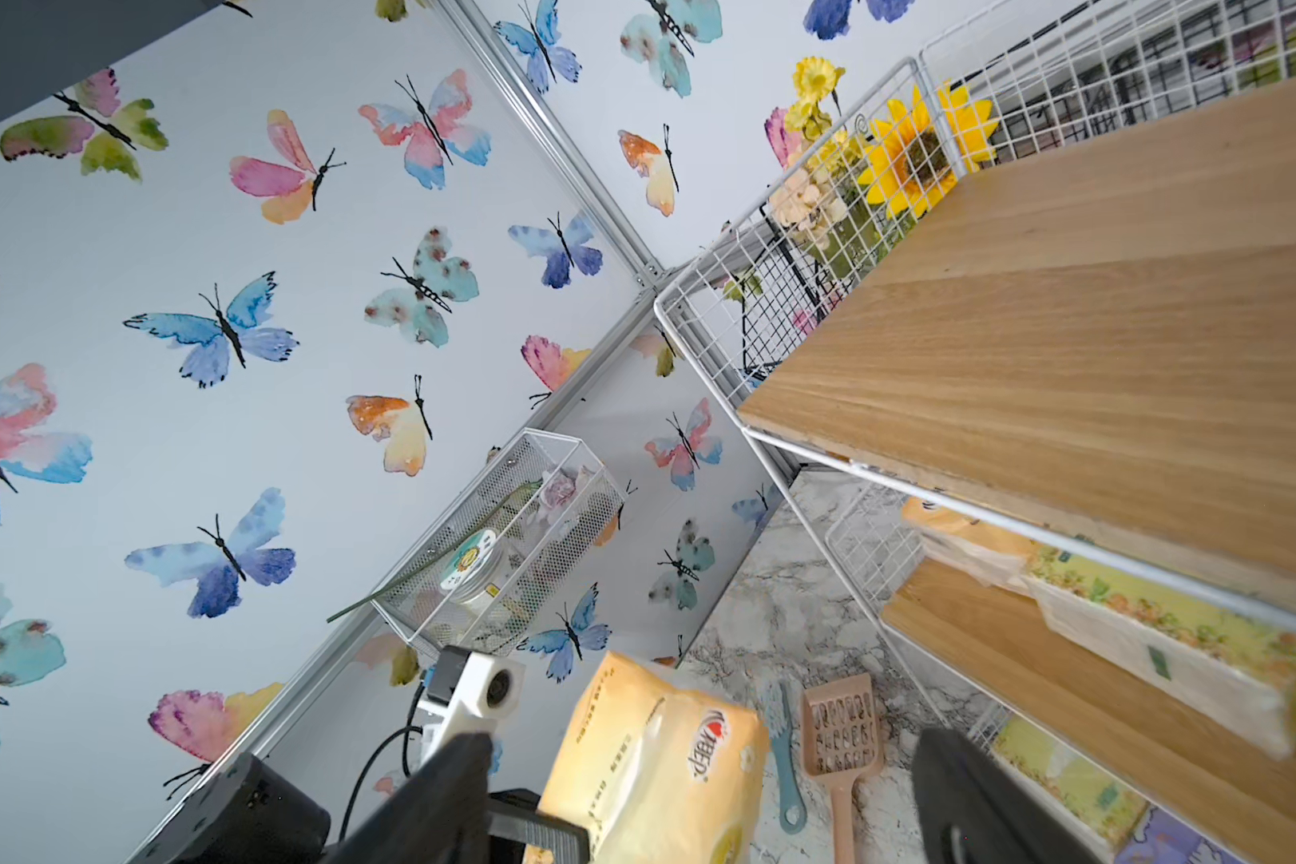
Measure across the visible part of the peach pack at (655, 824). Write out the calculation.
Real size ~ 10.3 cm
Edges: (544, 787), (744, 854)
Size in the image = sqrt((744 - 544)**2 + (854 - 787)**2) = 211 px
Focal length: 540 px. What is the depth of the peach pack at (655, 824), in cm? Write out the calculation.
Depth = focal length * real size / size in the image = 540 * 10.3 / 211 = 26.4 cm
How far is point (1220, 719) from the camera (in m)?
0.21
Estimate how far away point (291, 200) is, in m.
0.62
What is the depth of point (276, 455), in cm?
61.6
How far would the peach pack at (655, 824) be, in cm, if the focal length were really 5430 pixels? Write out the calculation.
Depth = focal length * real size / size in the image = 5430 * 10.3 / 211 = 265.1 cm
